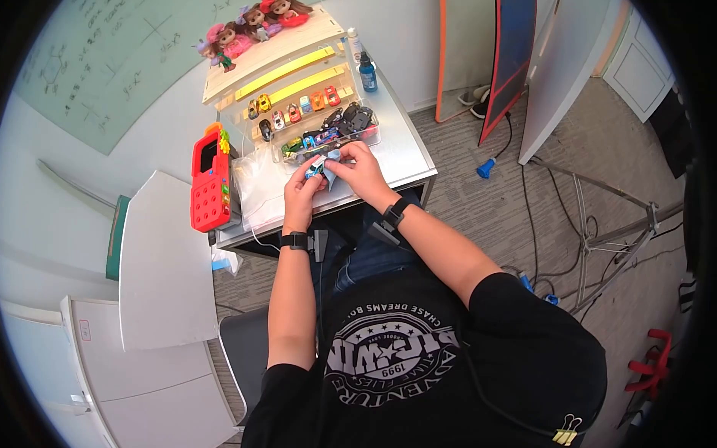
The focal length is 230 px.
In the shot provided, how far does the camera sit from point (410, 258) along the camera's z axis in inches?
20.63

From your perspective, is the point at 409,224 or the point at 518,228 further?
the point at 518,228

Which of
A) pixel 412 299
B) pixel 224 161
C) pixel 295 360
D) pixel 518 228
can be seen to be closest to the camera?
pixel 295 360

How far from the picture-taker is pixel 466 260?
367 millimetres

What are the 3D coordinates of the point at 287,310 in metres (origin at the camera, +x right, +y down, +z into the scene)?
(-0.125, 0.158, 0.388)

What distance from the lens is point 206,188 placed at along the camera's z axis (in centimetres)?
48.8

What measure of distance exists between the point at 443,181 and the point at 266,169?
0.966m

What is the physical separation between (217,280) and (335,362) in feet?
4.503

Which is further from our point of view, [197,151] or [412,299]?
[197,151]

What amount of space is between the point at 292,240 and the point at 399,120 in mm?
394

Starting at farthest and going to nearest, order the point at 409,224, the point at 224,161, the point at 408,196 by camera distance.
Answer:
the point at 408,196, the point at 224,161, the point at 409,224

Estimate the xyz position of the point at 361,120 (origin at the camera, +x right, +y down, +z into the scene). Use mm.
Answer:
(9, -235, 496)

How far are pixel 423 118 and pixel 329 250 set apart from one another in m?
1.216

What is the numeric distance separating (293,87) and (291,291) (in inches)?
20.03

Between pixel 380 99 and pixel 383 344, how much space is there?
1.947ft

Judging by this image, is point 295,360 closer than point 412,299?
Yes

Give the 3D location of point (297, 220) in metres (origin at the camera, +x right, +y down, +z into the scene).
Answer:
(-0.120, -0.007, 0.455)

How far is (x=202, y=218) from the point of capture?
0.468 meters

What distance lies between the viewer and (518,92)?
1.179 meters

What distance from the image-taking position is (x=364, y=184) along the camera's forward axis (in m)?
0.452

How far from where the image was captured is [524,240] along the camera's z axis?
1087 mm

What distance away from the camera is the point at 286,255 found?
17.27 inches

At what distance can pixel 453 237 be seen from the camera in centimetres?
38.7
